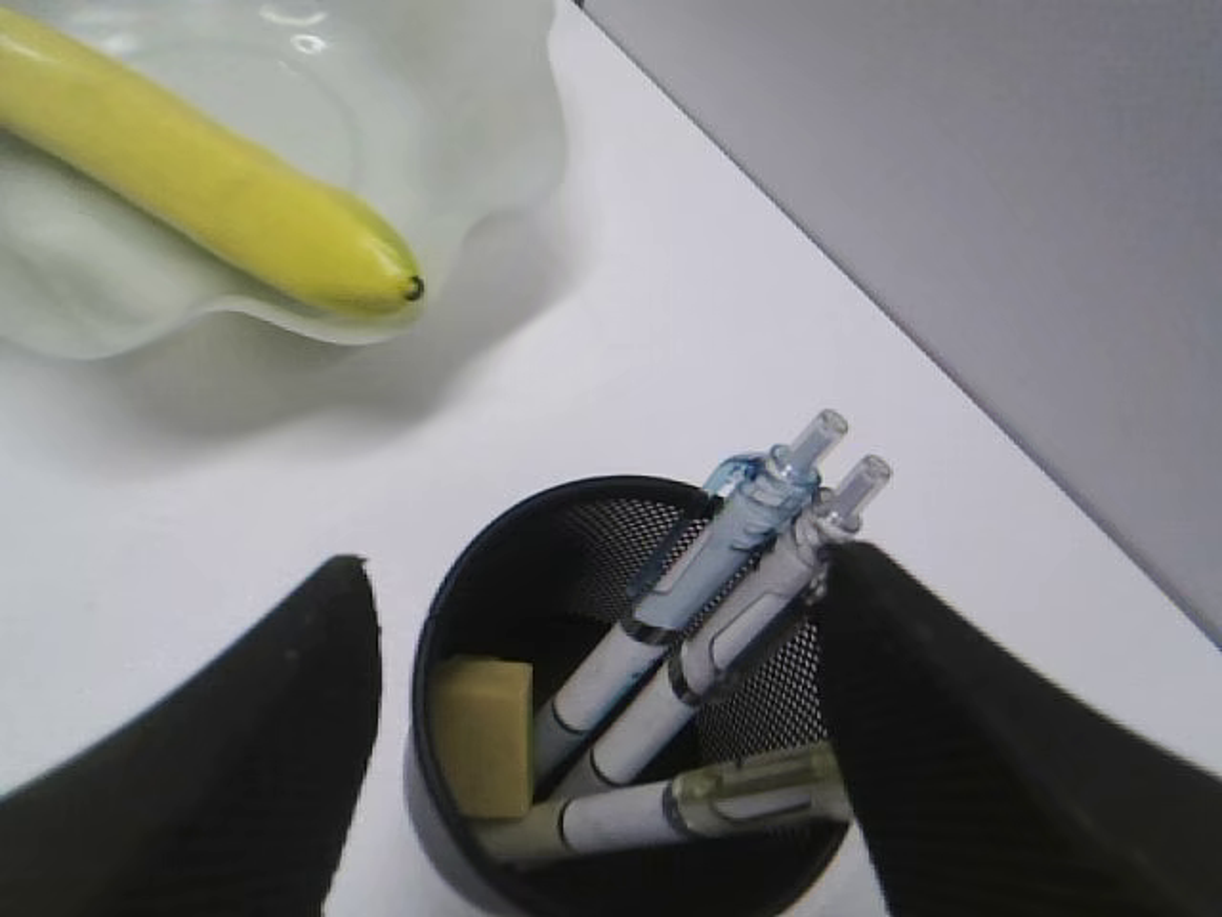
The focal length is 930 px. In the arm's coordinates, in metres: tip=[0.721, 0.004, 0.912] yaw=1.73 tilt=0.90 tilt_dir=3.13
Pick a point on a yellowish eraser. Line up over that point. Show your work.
Yellowish eraser: pixel (482, 732)
Spot straight below the gripper: (521, 716)
Gap right in the picture ≈ -0.007 m
Gap up in the picture ≈ -0.003 m
Picture right, in the arm's axes = (cos(yaw), sin(yaw)) = (cos(1.73), sin(1.73)) = (-0.159, 0.987)
Picture up, in the arm's axes = (-sin(yaw), cos(yaw)) = (-0.987, -0.159)
Move = gap right · picture right + gap up · picture up = -0.007 · (-0.159, 0.987) + (-0.003) · (-0.987, -0.159) = (0.004, -0.006) m
Target = tip + move = (0.721, 0.004) + (0.004, -0.006) = (0.725, -0.002) m
Distance to move = √(0.004² + (-0.006)²) = 0.007 m
Lined up before moving (within 0.02 m)? 0.007 < 0.02, so yes
